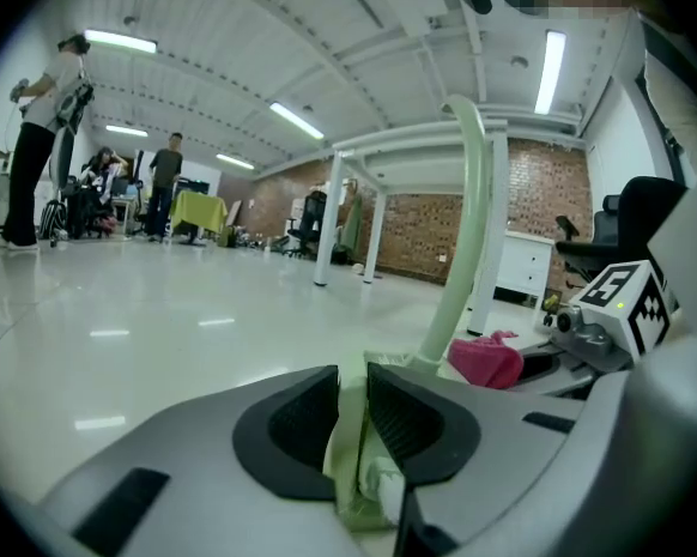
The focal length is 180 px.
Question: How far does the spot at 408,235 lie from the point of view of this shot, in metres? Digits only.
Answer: 2.80

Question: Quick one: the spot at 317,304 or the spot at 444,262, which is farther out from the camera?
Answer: spot at 444,262

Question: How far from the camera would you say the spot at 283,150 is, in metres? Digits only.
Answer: 4.25

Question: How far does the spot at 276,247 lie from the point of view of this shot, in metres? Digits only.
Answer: 3.77

